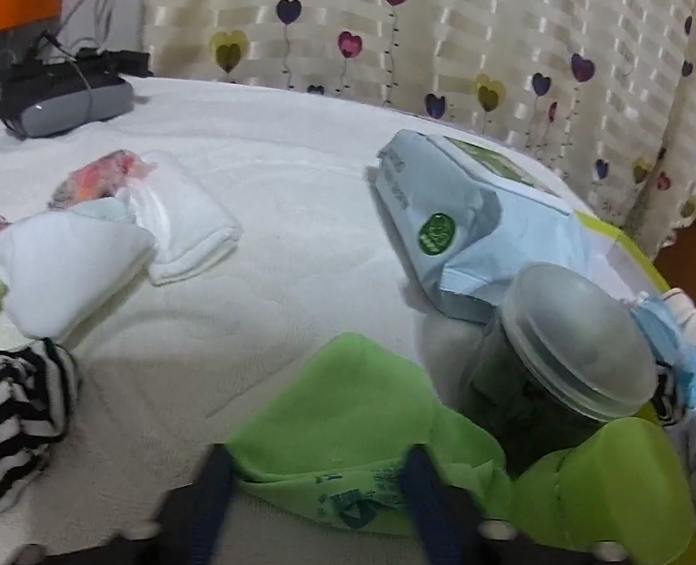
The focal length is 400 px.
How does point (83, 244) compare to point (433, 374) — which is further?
point (433, 374)

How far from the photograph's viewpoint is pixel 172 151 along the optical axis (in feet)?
0.911

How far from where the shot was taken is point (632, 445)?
0.085 metres

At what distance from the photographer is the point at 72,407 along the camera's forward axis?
10.1 cm

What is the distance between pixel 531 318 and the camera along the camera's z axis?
4.65 inches

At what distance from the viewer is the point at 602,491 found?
7.5 centimetres

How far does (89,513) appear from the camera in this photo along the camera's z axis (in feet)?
0.284

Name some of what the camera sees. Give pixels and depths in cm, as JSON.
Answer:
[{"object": "plastic jar", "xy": [568, 345], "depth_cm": 11.6}, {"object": "folded white cloth", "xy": [189, 223], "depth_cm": 17.8}, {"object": "white sock", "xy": [67, 274], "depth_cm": 11.7}]

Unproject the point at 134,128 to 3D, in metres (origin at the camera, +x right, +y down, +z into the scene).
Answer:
(-0.191, -0.151, 0.310)

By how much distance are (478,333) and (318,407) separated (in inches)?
4.01

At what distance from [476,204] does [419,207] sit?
1.73 inches

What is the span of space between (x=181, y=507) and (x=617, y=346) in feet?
0.499

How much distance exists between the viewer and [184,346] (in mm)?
146

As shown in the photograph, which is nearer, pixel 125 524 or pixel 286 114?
pixel 125 524

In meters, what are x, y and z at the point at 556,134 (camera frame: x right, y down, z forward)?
(0.461, -0.346, 0.756)

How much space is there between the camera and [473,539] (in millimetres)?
69

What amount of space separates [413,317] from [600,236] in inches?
10.03
